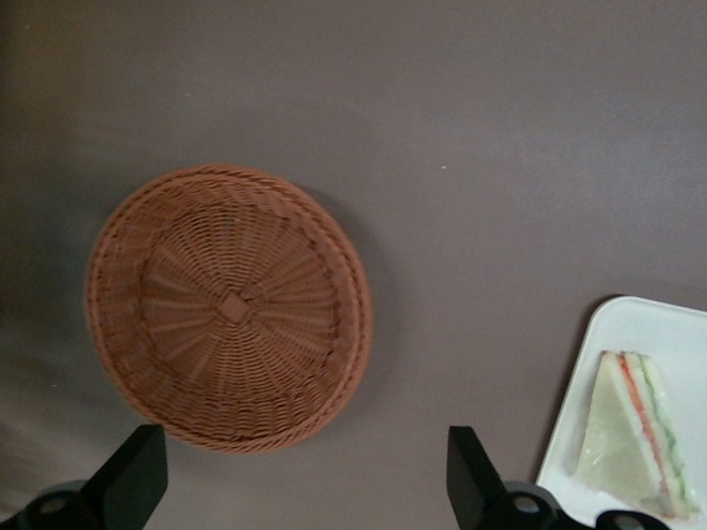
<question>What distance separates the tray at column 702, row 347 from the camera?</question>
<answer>The depth is 47.6 cm.</answer>
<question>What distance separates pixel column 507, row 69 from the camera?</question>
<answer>The depth is 45.3 cm.</answer>
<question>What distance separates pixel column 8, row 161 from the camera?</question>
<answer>The depth is 51.8 cm.</answer>
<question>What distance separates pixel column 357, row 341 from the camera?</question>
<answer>The depth is 45.2 cm.</answer>
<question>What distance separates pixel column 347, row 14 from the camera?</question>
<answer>The depth is 45.9 cm.</answer>
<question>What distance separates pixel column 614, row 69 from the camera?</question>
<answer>The depth is 44.4 cm.</answer>
